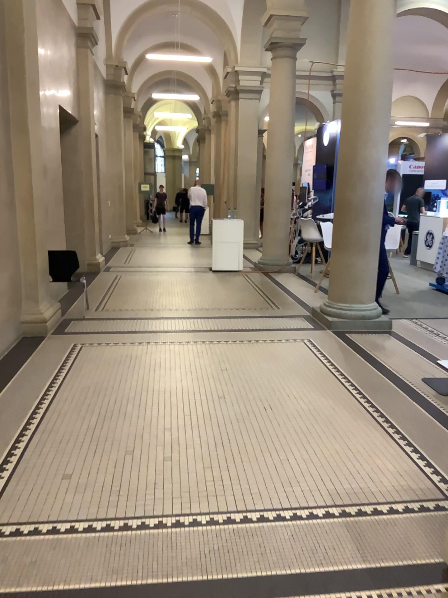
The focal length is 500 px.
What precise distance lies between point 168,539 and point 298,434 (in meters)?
1.21

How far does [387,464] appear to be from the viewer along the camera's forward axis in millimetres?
2826

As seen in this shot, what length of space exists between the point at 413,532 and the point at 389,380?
1.91 metres

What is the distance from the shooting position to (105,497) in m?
2.48

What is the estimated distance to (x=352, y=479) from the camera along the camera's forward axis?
2.68m

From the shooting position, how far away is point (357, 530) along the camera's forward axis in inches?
89.6

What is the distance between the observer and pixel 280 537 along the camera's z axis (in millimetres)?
2229

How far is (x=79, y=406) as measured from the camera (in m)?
3.49

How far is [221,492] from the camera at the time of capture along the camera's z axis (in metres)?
2.54

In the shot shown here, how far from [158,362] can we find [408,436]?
219 cm

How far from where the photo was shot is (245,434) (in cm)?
314

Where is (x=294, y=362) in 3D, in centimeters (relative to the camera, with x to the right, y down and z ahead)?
(64, 63, 449)

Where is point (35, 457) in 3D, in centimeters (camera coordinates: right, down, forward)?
(-107, 94, 283)

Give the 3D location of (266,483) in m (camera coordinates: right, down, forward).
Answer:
(0.23, 1.00, 2.63)

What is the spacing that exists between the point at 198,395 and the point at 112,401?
63cm

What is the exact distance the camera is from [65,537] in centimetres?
220
